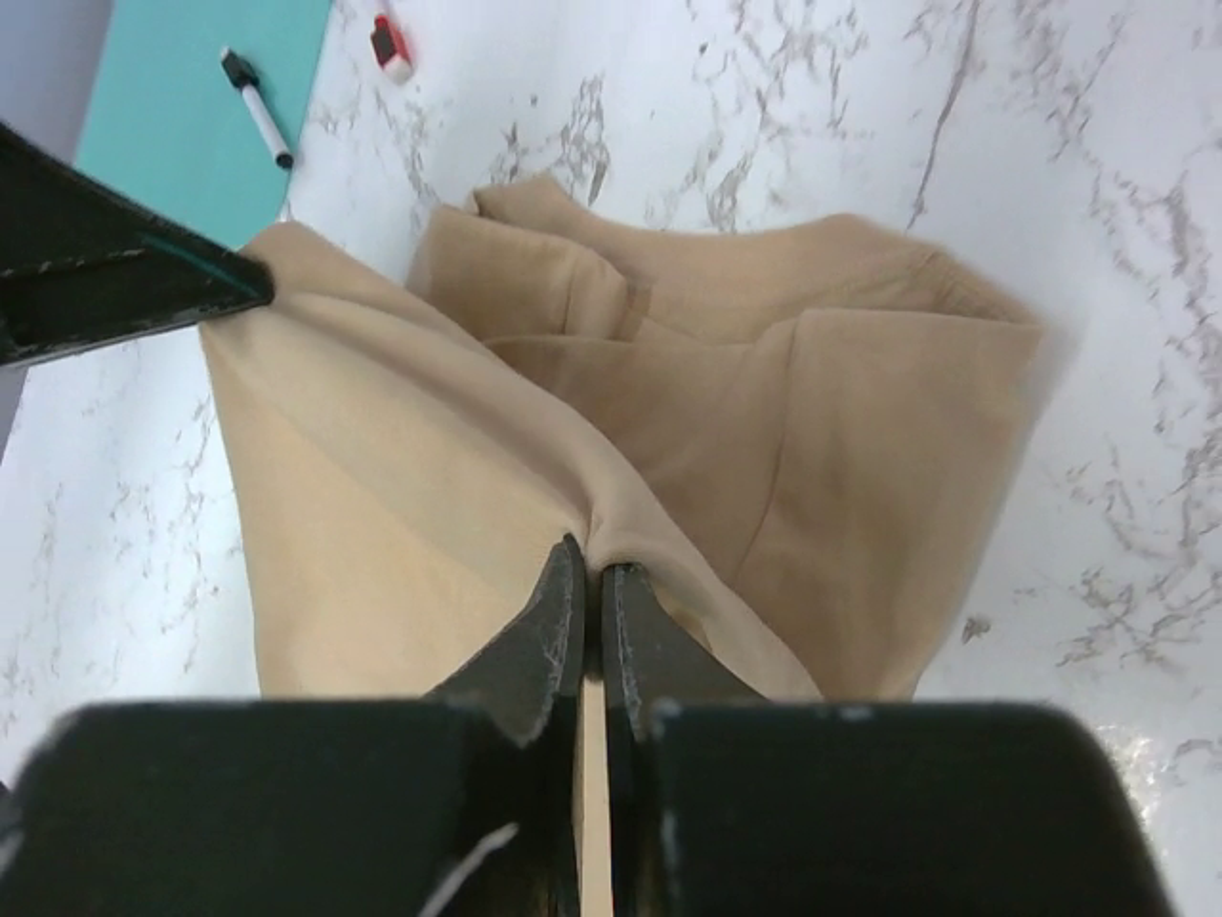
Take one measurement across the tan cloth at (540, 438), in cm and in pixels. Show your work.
True span ≈ 27.0 cm
Endpoints: (223, 436), (1014, 441)
Span in pixels = √((1014 - 223)² + (441 - 436)²) = 791 px
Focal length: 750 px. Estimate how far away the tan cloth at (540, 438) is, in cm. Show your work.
Distance from the camera = focal length × true span / span in pixels = 750 × 27.0 / 791 = 25.6 cm
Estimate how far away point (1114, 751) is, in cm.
21.3
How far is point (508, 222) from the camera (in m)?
0.344
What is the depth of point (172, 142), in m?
0.495
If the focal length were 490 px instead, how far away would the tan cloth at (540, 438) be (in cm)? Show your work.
Distance from the camera = focal length × true span / span in pixels = 490 × 27.0 / 791 = 16.7 cm
